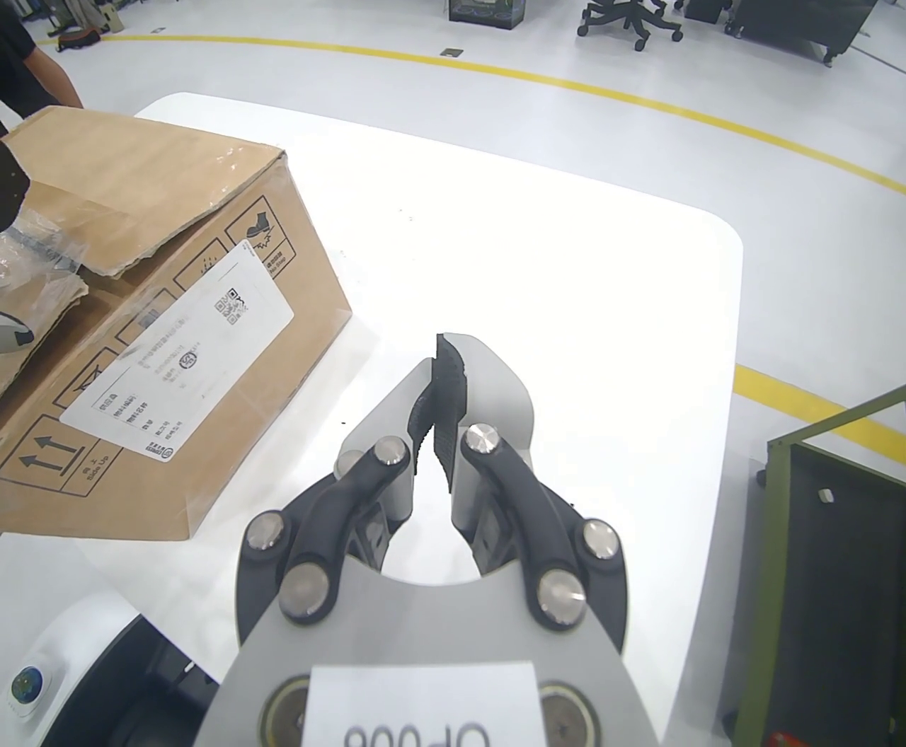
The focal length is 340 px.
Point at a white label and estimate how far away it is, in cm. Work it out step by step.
Location: (177, 346)
Endpoints: (110, 442), (264, 265)
Size in the image = sqrt((264 - 110)^2 + (442 - 265)^2) = 235 px
Real size ≈ 12.9 cm
Depth = focal length * real size / size in the image = 340 * 12.9 / 235 = 18.7 cm
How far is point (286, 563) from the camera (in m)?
0.07
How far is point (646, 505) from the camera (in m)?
0.24
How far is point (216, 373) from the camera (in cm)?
22.0
